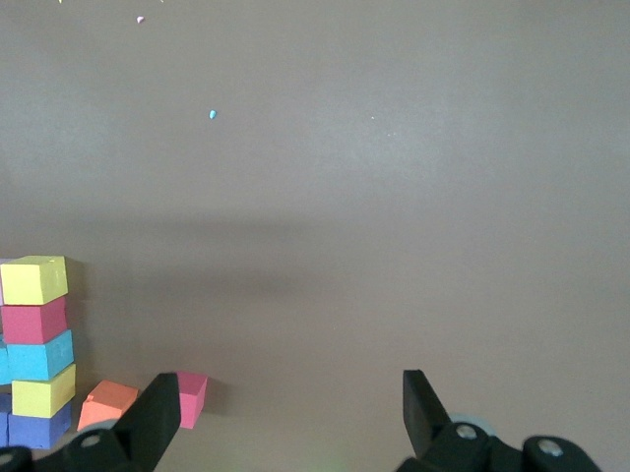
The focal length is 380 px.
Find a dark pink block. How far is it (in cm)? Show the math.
Position in the image: (27, 324)
Endpoints: (32, 306), (38, 343)
Apparent span = sqrt((38 - 32)^2 + (343 - 306)^2) = 37 px
Physical span ≈ 5.9 cm
Distance = focal length * physical span / apparent span = 380 * 5.9 / 37 = 60.6 cm
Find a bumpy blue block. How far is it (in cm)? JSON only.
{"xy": [35, 433], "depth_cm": 60.3}
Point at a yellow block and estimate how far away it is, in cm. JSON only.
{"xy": [33, 279], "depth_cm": 56.2}
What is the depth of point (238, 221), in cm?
60.7
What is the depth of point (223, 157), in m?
0.591
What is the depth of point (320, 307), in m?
0.630
